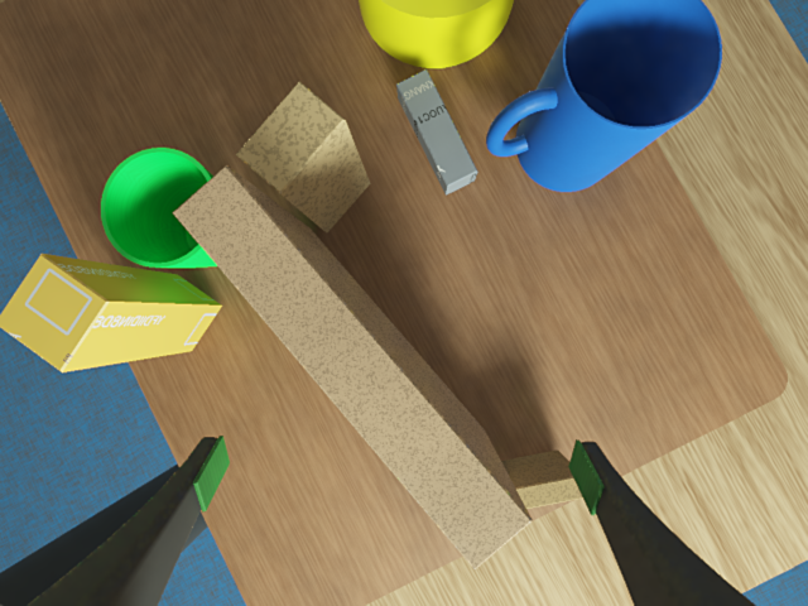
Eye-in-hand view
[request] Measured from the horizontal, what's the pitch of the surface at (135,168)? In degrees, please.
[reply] 84°.
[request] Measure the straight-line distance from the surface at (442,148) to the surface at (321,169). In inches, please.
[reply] 3.7 inches.
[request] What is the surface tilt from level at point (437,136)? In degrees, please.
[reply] 0°.
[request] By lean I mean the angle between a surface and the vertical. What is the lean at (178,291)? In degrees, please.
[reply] 0°.
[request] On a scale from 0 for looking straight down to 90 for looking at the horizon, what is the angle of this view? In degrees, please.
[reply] 3°.
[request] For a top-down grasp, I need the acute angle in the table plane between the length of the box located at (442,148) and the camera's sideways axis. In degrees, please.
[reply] 64°.
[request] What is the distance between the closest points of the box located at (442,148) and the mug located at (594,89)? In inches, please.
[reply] 0.5 inches.
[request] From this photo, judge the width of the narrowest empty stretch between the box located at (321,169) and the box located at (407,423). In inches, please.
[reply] 0.2 inches.
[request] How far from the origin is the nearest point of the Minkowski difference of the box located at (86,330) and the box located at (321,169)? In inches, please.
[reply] 3.5 inches.
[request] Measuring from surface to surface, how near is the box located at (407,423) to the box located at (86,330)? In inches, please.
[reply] 2.1 inches.
